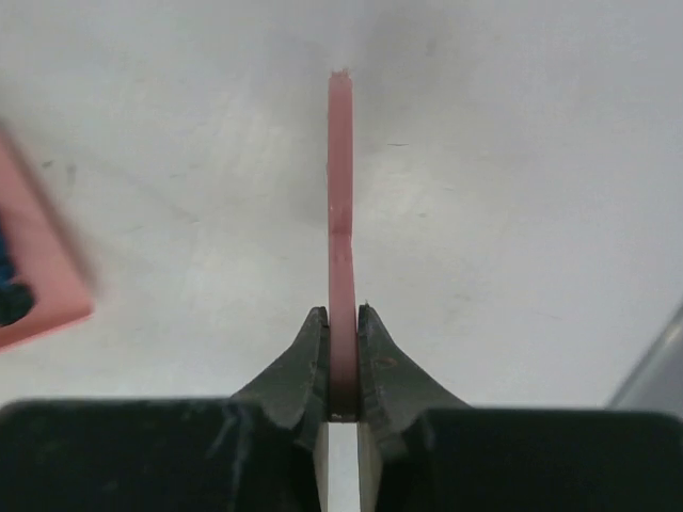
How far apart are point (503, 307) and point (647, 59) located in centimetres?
20.7

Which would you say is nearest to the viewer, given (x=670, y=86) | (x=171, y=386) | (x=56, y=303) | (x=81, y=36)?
(x=81, y=36)

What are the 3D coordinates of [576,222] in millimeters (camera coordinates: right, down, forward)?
(184, -26, 356)

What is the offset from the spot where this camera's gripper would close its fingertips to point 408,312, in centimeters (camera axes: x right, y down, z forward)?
(5.3, 2.7, 22.7)

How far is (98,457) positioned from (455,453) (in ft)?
0.082

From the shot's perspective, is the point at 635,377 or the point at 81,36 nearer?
the point at 81,36

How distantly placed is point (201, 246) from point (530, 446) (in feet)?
1.116

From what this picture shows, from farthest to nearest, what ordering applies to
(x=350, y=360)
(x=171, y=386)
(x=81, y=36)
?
1. (x=171, y=386)
2. (x=81, y=36)
3. (x=350, y=360)

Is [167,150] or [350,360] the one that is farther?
[167,150]

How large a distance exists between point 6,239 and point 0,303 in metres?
0.048

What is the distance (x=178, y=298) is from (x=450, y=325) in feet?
0.727

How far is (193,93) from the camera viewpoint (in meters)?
0.314

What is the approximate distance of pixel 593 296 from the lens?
1.244 feet

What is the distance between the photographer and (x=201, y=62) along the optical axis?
0.307 m

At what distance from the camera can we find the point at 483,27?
1.007ft

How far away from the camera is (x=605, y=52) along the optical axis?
0.315m

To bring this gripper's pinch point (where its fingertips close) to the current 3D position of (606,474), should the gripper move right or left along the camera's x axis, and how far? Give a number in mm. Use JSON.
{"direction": "right", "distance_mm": 17}

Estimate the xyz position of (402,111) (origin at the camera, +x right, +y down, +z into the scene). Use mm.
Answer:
(43, -101, 323)

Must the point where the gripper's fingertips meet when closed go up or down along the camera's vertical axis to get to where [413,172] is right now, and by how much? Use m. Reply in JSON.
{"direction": "up", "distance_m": 0.081}

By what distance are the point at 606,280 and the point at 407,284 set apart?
167 millimetres

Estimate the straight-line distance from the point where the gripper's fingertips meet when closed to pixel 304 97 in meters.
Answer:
0.213

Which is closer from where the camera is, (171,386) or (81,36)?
(81,36)

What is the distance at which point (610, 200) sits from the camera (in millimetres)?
351

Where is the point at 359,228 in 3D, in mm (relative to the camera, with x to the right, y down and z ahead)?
(13, -21, 350)

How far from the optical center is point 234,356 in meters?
0.383

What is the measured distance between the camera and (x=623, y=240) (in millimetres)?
363

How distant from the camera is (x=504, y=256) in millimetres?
363
